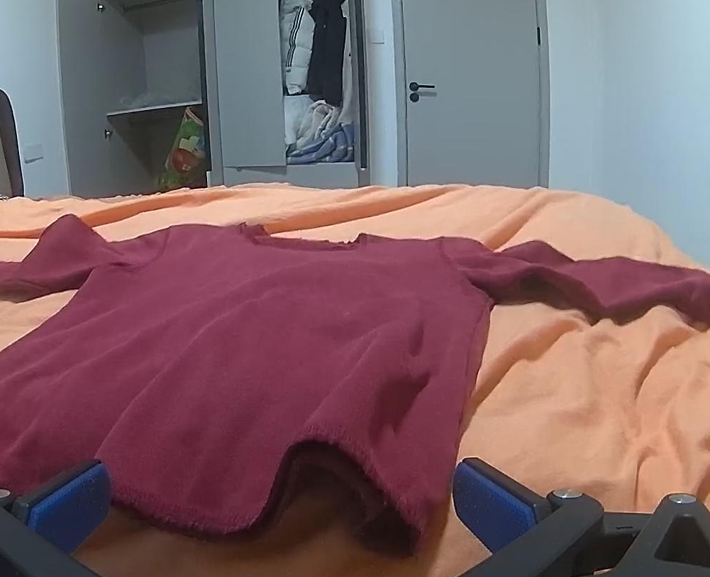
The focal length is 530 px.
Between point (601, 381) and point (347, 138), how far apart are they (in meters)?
2.94

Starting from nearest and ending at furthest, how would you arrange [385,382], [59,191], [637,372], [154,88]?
[385,382]
[637,372]
[59,191]
[154,88]

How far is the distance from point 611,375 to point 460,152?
2.92 meters

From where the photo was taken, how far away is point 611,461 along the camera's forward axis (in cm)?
25.7

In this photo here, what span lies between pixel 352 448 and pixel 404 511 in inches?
1.43

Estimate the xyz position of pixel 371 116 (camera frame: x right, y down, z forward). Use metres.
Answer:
(0.115, -1.028, 3.077)

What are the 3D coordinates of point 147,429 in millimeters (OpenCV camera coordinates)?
(-112, 76, 266)

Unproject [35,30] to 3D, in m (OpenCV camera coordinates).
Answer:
(-1.769, -1.558, 2.419)

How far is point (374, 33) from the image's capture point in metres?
2.93

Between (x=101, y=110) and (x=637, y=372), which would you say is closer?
(x=637, y=372)

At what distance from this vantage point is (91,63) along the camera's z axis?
2.99m

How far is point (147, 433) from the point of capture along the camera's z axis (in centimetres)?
26.4

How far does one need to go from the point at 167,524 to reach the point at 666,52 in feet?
8.94

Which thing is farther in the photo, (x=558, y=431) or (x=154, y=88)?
(x=154, y=88)

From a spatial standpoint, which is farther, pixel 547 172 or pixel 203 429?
pixel 547 172

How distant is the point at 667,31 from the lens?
1.99 metres

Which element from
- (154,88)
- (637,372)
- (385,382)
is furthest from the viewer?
(154,88)

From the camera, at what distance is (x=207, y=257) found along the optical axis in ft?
1.89

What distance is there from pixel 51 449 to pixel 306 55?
10.606ft

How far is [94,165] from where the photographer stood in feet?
10.27

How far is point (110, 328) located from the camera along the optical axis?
1.307 feet

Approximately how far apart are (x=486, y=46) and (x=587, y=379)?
3.04m

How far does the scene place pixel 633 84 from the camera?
2.46 meters
